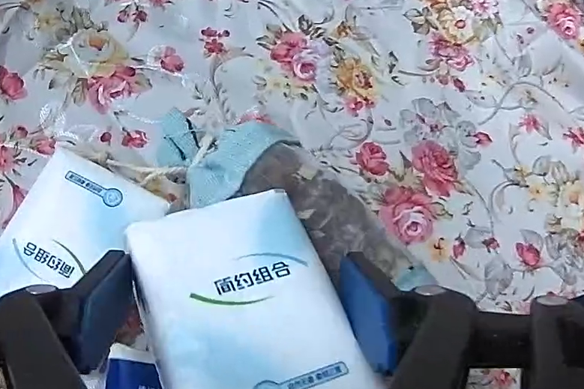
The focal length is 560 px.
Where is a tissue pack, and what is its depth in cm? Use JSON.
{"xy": [244, 319], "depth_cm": 12.3}
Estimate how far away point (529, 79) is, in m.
0.277
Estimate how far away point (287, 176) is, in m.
0.181
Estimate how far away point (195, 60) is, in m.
0.256
